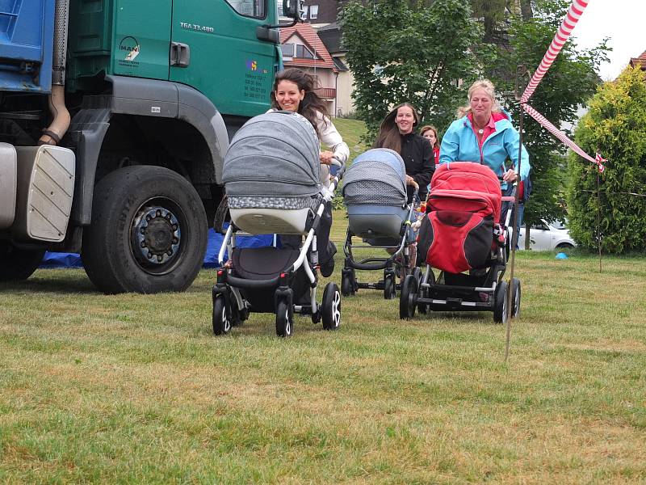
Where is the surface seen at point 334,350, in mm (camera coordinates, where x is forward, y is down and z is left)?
(11707, 644, -70)

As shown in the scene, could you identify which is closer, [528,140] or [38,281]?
[38,281]

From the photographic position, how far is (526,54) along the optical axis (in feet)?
125

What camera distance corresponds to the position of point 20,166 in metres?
16.1

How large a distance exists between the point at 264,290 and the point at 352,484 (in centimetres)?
599

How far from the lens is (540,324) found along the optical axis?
14.8 m

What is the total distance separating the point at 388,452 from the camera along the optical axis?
7.53 m

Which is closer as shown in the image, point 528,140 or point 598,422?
point 598,422

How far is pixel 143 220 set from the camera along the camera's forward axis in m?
17.7

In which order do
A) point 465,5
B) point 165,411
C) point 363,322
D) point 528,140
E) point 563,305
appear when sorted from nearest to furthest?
point 165,411 → point 363,322 → point 563,305 → point 465,5 → point 528,140

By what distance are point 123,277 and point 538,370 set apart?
284 inches

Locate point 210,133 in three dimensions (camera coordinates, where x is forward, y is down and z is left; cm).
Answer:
(1857, -103, 107)

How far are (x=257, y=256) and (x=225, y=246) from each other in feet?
0.75

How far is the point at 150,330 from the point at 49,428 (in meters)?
5.36

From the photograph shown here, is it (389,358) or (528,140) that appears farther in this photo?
(528,140)

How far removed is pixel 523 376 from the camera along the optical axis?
10.4 meters

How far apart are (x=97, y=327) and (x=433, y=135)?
943 cm

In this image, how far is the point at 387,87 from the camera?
30744 mm

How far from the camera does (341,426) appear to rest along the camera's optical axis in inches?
321

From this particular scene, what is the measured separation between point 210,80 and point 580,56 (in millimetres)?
19626

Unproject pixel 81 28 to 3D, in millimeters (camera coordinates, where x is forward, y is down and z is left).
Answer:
(17480, -1906, 2158)

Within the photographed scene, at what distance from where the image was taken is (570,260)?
28.6 m

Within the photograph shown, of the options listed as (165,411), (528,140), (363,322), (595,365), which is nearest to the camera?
(165,411)
